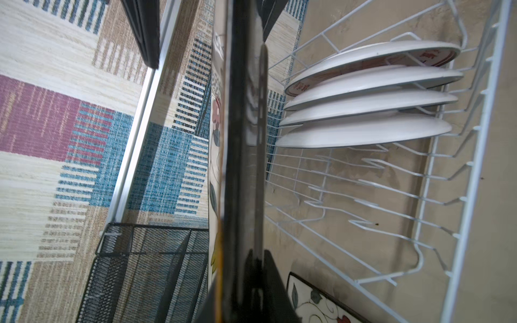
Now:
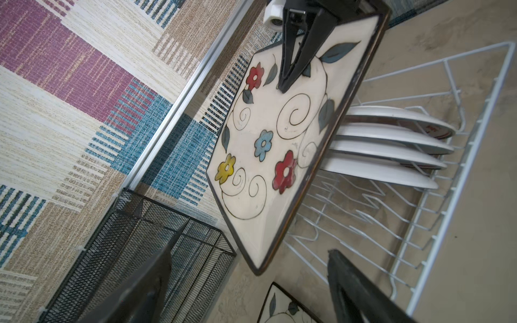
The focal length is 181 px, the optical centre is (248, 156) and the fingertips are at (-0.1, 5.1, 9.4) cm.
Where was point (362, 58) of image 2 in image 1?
out of view
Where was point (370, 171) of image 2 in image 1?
[364, 134]
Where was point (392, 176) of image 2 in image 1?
[391, 132]
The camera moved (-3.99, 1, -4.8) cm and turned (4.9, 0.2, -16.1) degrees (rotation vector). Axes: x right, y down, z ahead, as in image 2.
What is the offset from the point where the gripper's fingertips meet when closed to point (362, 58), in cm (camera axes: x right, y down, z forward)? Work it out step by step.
Match in image 1: out of view, so can't triangulate
Estimated depth ≈ 13.6 cm
Right of the camera ≈ 8.6 cm
Down from the camera ≈ -6.9 cm
Offset = (right, down, depth) − fingertips = (8.6, -6.9, 13.6) − (-0.1, 5.1, 9.4) = (8.7, -12.0, 4.2) cm
Between the fingers? no
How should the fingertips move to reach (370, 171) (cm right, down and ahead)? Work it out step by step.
Match in image 1: (364, 134)
Lens distortion: small, but non-square pixels can throw off triangulation
Estimated depth ≈ 21.3 cm
Right of the camera ≈ 14.5 cm
Down from the camera ≈ 1.7 cm
Offset = (right, down, depth) − fingertips = (14.5, 1.7, 21.3) − (-0.1, 5.1, 9.4) = (14.6, -3.4, 11.9) cm
Between the fingers? no
